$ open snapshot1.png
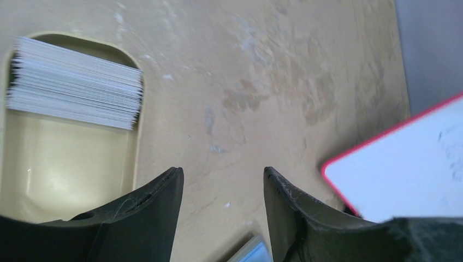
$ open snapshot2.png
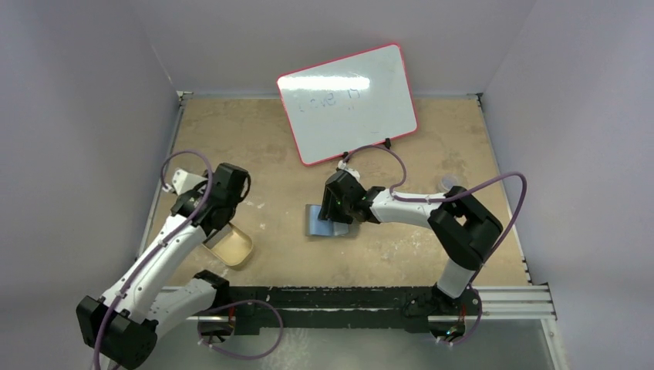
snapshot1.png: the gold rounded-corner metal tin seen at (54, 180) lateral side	Left
